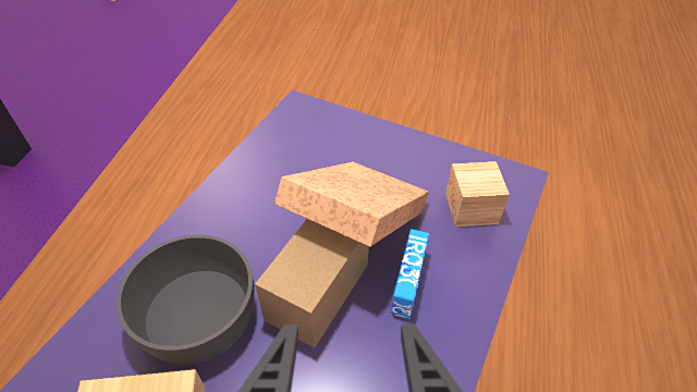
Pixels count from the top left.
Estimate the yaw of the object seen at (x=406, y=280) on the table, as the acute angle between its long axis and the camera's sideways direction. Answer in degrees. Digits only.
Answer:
74
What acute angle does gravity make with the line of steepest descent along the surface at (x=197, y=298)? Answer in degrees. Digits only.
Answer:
90
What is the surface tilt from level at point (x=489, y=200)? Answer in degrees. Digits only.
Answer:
88
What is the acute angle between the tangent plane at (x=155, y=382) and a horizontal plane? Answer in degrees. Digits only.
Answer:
0
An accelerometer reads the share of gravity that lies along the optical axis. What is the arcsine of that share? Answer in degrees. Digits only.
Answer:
48
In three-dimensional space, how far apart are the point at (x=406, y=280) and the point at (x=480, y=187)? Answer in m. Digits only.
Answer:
0.10
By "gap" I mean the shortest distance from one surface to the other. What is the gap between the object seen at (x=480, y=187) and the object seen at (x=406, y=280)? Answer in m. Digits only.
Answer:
0.04
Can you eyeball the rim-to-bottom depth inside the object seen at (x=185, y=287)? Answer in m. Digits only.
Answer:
0.03
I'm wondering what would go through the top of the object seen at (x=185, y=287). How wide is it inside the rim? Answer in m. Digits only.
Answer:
0.08
